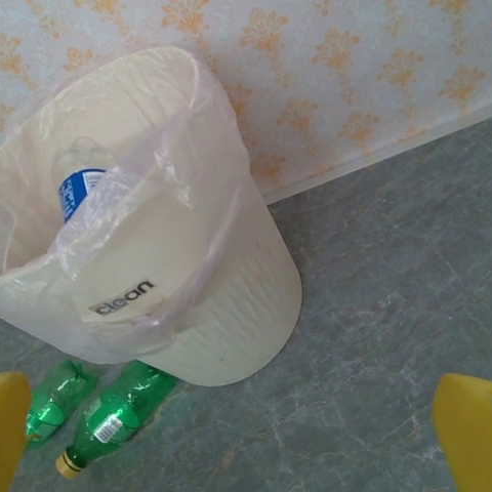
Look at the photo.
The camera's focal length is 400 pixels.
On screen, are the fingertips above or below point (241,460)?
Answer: above
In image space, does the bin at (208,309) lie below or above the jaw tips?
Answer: above
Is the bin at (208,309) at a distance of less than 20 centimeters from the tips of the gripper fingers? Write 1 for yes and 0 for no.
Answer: 0
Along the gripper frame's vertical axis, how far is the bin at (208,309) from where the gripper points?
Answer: 13.2 centimeters down
